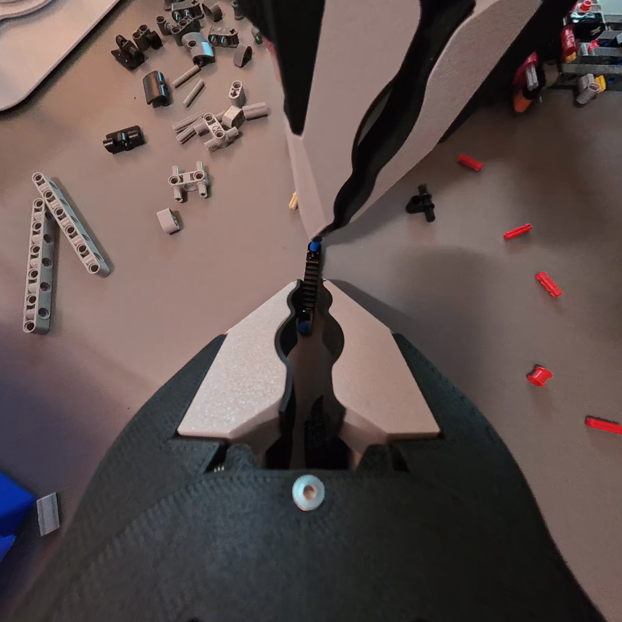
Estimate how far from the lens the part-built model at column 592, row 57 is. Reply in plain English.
The z-distance from the camera to the part-built model at column 592, row 57 is 0.171 meters.
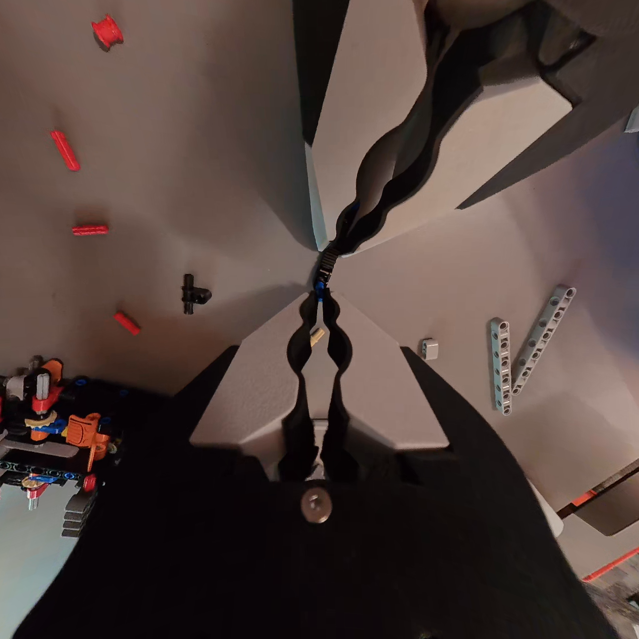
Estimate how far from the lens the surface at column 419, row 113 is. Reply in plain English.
The z-distance from the camera to the surface at column 419, row 113 is 0.132 meters.
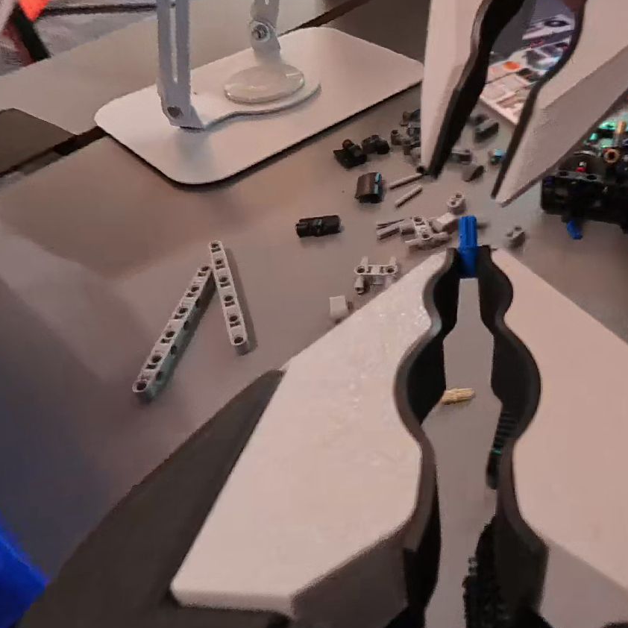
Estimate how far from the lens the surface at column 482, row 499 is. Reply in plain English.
The z-distance from the camera to the surface at column 482, row 499 is 0.227 meters.
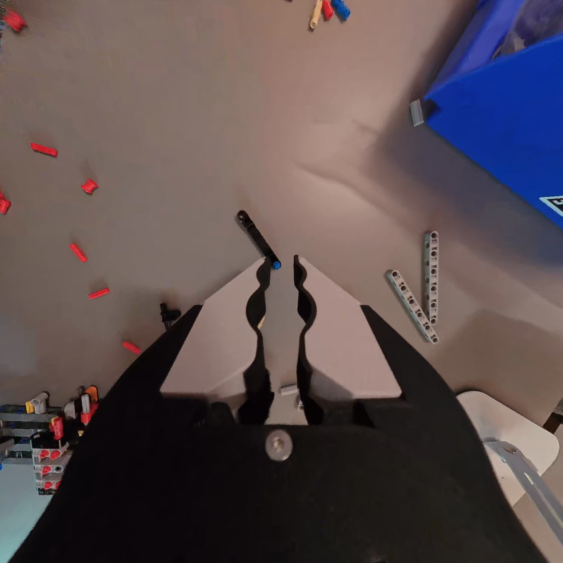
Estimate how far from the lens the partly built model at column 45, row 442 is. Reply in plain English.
The z-distance from the camera to the partly built model at column 45, row 442 is 0.185 meters.
